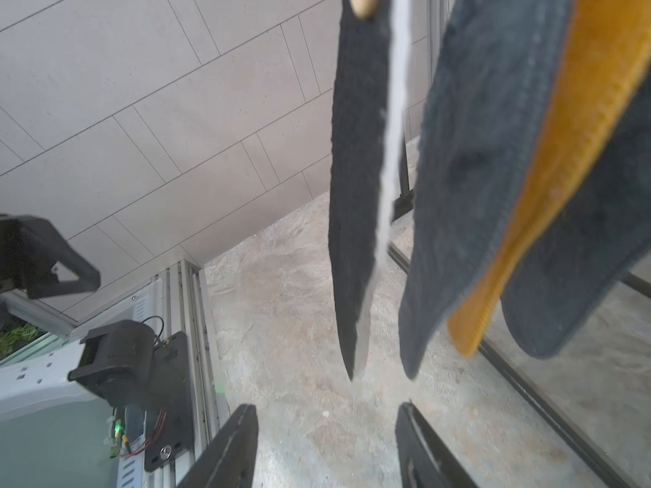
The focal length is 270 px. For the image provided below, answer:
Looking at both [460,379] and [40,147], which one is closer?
[460,379]

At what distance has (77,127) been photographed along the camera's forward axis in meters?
0.49

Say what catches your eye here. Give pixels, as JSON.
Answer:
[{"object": "orange-yellow insole", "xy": [558, 169]}, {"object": "dark grey insole", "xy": [477, 169]}]

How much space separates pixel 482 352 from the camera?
34.1 cm

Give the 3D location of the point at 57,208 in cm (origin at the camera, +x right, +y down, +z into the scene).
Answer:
(-52.2, -6.3, 53.2)

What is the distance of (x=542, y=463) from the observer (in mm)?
260

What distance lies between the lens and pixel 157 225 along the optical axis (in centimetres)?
62.4

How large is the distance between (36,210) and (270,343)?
51.1cm

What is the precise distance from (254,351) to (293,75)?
20.29 inches

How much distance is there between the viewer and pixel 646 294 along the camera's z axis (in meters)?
0.33

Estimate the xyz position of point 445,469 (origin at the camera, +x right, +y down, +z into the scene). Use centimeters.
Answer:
(2.8, 4.9, 6.2)

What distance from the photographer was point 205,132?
22.56 inches

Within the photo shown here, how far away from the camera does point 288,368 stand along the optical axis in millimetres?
411

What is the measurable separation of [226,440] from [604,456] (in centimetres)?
37.0

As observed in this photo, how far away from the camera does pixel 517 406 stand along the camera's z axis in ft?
0.97

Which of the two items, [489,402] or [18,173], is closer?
[489,402]

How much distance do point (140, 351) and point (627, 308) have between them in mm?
618

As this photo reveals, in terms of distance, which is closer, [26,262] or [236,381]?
[26,262]
